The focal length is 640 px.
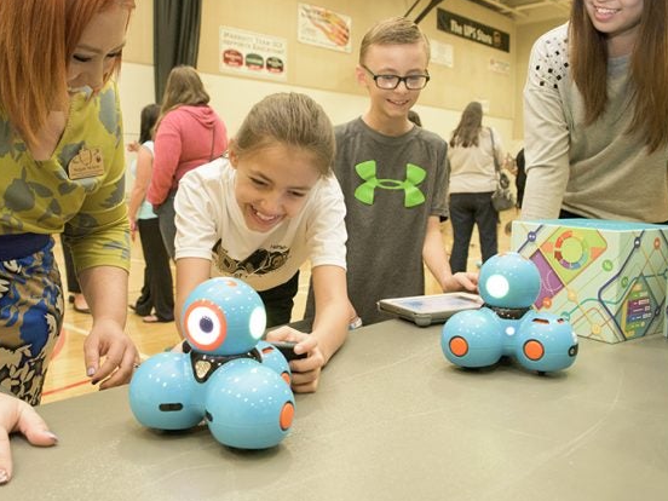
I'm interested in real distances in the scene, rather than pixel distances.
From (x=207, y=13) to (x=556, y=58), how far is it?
207 inches

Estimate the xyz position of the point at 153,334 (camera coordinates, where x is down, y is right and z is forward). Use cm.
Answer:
(37, -79, 278)

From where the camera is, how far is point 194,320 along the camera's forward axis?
1.86ft

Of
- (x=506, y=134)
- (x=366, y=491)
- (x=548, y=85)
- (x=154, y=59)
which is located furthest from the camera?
(x=506, y=134)

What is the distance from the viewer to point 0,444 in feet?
1.63

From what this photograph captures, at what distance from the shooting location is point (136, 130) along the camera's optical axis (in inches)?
217

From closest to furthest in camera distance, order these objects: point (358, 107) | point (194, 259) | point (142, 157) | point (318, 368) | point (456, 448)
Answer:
1. point (456, 448)
2. point (318, 368)
3. point (194, 259)
4. point (142, 157)
5. point (358, 107)

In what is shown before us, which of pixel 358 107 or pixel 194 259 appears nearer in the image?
pixel 194 259

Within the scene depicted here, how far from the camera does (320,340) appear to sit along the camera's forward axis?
812 mm

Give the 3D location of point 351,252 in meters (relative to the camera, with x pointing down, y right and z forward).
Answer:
(0.00, 0.04, 1.49)

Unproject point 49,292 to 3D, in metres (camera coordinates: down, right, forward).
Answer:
(0.06, -0.39, 0.85)

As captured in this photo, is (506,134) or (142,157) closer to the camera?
(142,157)

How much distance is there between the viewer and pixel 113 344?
82 cm

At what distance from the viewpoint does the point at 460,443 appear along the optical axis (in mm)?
579

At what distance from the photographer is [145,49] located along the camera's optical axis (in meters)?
5.43

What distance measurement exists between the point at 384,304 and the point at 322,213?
0.60ft

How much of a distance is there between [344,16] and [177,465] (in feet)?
23.8

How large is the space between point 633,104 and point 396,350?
0.61 m

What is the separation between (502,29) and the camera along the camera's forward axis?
10064mm

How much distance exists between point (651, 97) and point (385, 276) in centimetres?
67

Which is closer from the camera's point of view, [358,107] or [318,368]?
[318,368]

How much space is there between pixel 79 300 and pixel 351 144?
7.49 ft

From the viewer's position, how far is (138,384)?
0.58 meters
